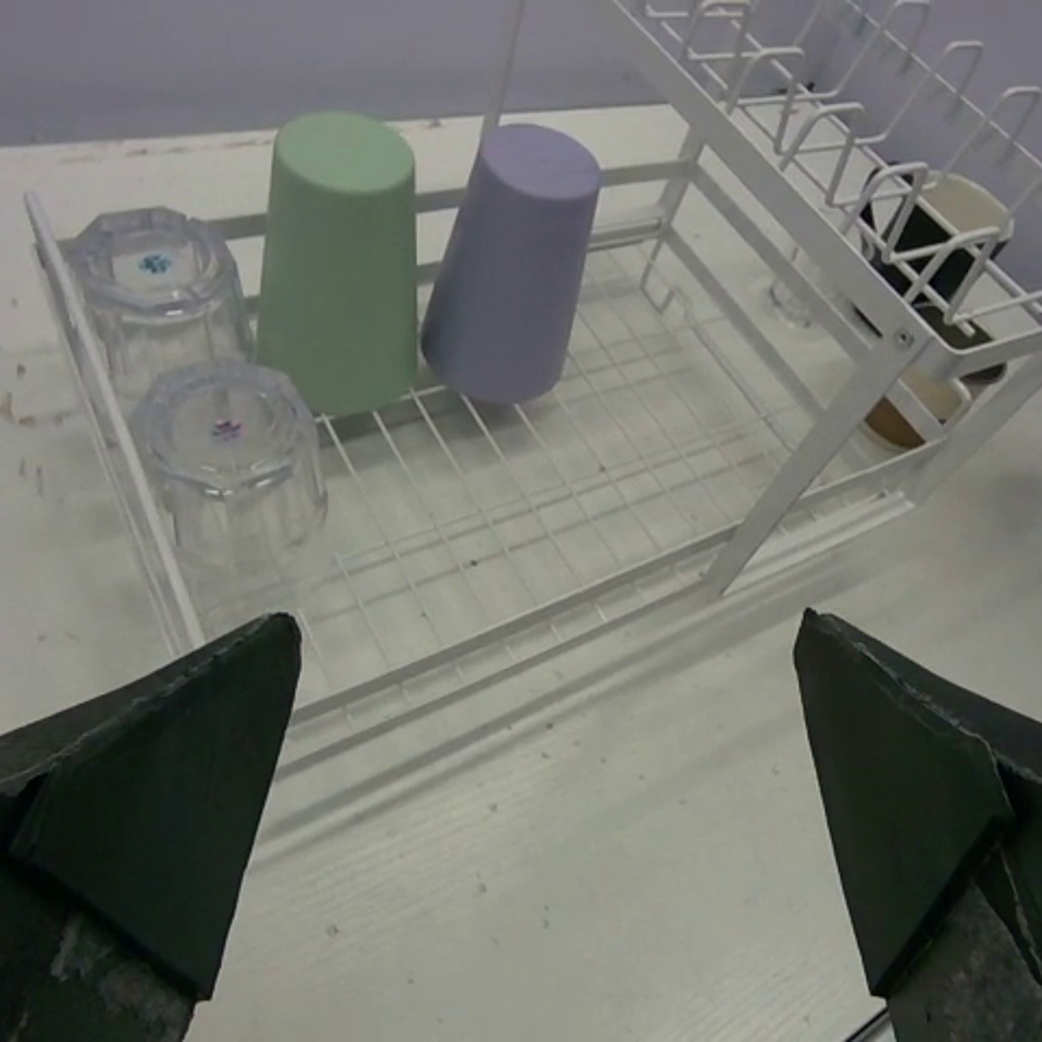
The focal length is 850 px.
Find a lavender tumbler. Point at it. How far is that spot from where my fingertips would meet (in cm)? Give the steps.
Where the fingertips would meet: pixel (539, 668), depth ≈ 14.8 cm
Lavender tumbler: pixel (498, 324), depth ≈ 44.3 cm
Forward = object depth - fingertip depth = 44.3 - 14.8 = 29.5 cm
Right of the fingertips ≈ -3.8 cm
Down from the fingertips ≈ -13.1 cm
Total distance = sqrt(forward^2 + right^2 + down^2) = sqrt(29.5^2 + (-3.8)^2 + (-13.1)^2) = 32.5 cm
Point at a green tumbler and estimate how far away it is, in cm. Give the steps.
Location: (339, 283)
Opposite edges: (334, 414), (346, 114)
Apparent span = sqrt((346 - 334)^2 + (414 - 114)^2) = 300 px
Physical span ≈ 14.3 cm
Depth = focal length * physical span / apparent span = 850 * 14.3 / 300 = 40.5 cm
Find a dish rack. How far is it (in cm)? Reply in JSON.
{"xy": [493, 537], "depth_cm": 48.4}
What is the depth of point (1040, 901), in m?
0.07
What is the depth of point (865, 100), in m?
0.92
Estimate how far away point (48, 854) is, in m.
0.08
